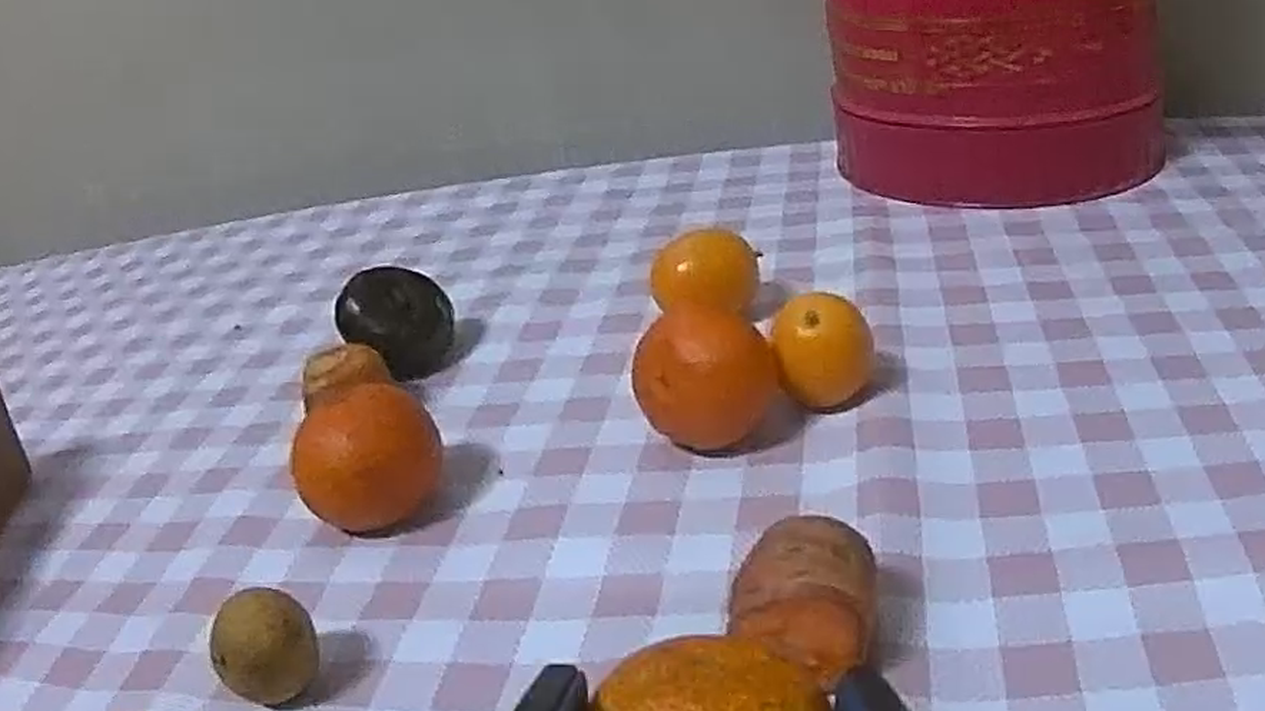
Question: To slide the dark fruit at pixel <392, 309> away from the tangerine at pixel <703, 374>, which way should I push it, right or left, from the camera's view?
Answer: left

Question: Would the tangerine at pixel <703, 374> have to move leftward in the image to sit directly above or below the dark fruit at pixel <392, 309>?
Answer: yes

